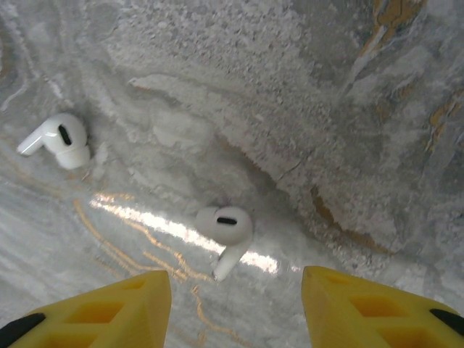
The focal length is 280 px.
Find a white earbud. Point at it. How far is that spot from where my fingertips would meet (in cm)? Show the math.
Where the fingertips would meet: pixel (236, 281), depth ≈ 9.4 cm
White earbud: pixel (61, 134), depth ≈ 10.5 cm
Forward = object depth - fingertip depth = 10.5 - 9.4 = 1.1 cm
Right of the fingertips ≈ -6.5 cm
Down from the fingertips ≈ -5.0 cm
Total distance = √(forward² + right² + down²) = √(1.1² + (-6.5)² + (-5.0)²) = 8.3 cm
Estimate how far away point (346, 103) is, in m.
0.096
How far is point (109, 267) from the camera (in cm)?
13.3
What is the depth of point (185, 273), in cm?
12.5
